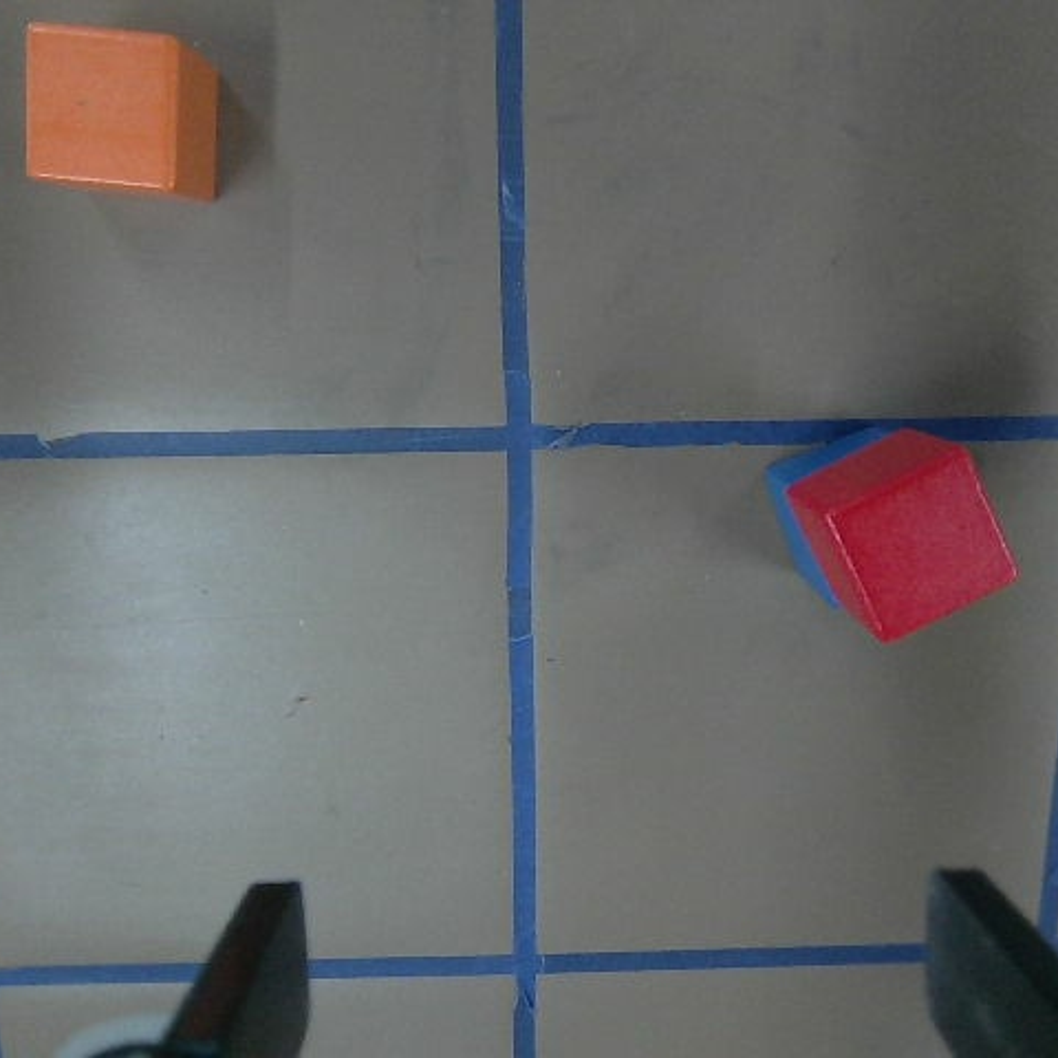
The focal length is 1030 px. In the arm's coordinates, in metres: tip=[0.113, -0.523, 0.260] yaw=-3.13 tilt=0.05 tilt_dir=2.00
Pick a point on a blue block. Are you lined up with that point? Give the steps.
Blue block: at (796, 468)
Where the gripper would land: (551, 570)
Offset right in the picture ≈ 0.094 m
Offset up in the picture ≈ 0.042 m
Picture right, in the arm's axes = (cos(yaw), sin(yaw)) = (cos(-3.13), sin(-3.13)) = (-1.000, -0.012)
Picture up, in the arm's axes = (-sin(yaw), cos(yaw)) = (0.012, -1.000)
Move = offset right · picture right + offset up · picture up = 0.094 · (-1.000, -0.012) + 0.042 · (0.012, -1.000) = (-0.093, -0.043) m
New position = tip + move = (0.113, -0.523) + (-0.093, -0.043) = (0.020, -0.566) m
Distance to move = √((-0.093)² + (-0.043)²) = 0.102 m
Lined up (within 0.02 m)? 0.102 ≥ 0.02, so no
